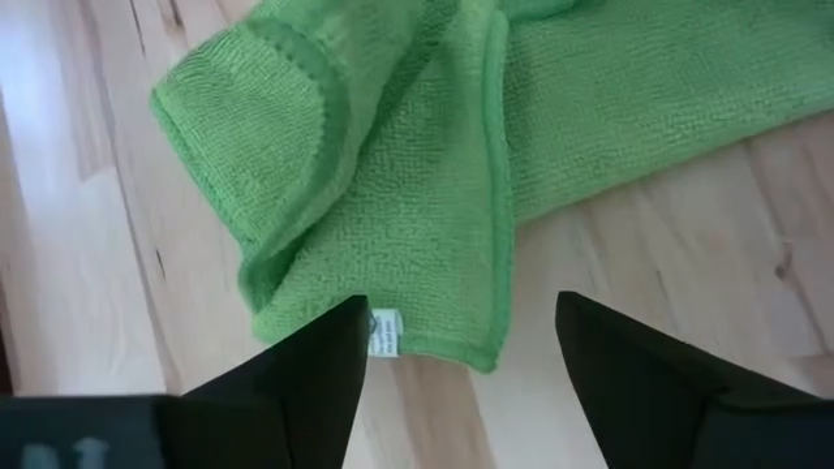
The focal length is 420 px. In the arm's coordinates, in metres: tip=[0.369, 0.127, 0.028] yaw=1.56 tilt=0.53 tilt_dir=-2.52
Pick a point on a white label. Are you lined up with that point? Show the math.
White label: at (385, 331)
Going straight down, the gripper lands at: (472, 307)
Offset right in the picture ~ -0.026 m
Offset up in the picture ~ -0.007 m
Picture right, in the arm's axes = (cos(yaw), sin(yaw)) = (cos(1.56), sin(1.56)) = (0.011, 1.000)
Picture up, in the arm's axes = (-sin(yaw), cos(yaw)) = (-1.000, 0.011)
Move = offset right * picture right + offset up * picture up = -0.026 * (0.011, 1.000) + (-0.007) * (-1.000, 0.011) = (0.007, -0.026) m
New position = tip + move = (0.369, 0.127) + (0.007, -0.026) = (0.376, 0.101) m
Distance to move = sqrt(0.007**2 + (-0.026)**2) = 0.027 m
Lined up (within 0.02 m)? 0.027 >= 0.02, so no
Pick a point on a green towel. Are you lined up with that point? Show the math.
Green towel: at (390, 143)
Going straight down, the gripper lands at: (472, 307)
Offset right in the picture ~ -0.025 m
Offset up in the picture ~ 0.050 m
Picture right, in the arm's axes = (cos(yaw), sin(yaw)) = (cos(1.56), sin(1.56)) = (0.011, 1.000)
Picture up, in the arm's axes = (-sin(yaw), cos(yaw)) = (-1.000, 0.011)
Move = offset right * picture right + offset up * picture up = -0.025 * (0.011, 1.000) + 0.050 * (-1.000, 0.011) = (-0.050, -0.024) m
New position = tip + move = (0.369, 0.127) + (-0.050, -0.024) = (0.319, 0.103) m
Distance to move = sqrt((-0.050)**2 + (-0.024)**2) = 0.055 m
Lined up (within 0.02 m)? 0.055 >= 0.02, so no
